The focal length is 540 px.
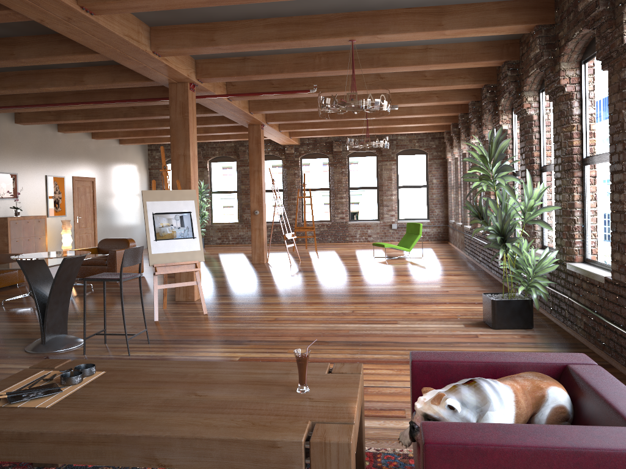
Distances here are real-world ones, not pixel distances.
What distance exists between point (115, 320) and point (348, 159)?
11127 millimetres

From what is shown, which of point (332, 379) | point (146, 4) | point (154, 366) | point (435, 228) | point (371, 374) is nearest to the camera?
point (332, 379)

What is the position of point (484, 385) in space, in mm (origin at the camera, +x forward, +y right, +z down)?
(2200, 697, 716)

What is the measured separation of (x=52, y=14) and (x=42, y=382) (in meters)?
3.49

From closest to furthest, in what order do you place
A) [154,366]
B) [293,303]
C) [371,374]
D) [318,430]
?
[318,430] < [154,366] < [371,374] < [293,303]

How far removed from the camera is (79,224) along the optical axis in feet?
44.0

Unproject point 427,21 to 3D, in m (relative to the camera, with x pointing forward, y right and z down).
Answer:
(5.69, 1.20, -1.98)

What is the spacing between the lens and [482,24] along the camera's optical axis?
5613 millimetres

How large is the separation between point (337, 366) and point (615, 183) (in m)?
2.89

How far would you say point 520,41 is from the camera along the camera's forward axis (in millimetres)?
6915

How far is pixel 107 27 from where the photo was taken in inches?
203

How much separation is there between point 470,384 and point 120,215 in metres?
14.6

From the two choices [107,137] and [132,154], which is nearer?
[107,137]

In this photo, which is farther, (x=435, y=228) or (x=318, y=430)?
(x=435, y=228)

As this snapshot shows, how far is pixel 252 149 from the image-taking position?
12.0 metres

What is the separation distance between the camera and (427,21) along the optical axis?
5688 millimetres

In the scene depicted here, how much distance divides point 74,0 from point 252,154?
24.3ft

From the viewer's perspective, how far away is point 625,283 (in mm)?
4144

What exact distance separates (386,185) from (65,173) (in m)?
8.84

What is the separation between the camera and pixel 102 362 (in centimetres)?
290

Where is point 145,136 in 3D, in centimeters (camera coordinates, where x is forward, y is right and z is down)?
(1384, -427, -187)

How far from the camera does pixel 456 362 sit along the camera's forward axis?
2.60 metres

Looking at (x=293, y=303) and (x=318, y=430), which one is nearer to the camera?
(x=318, y=430)
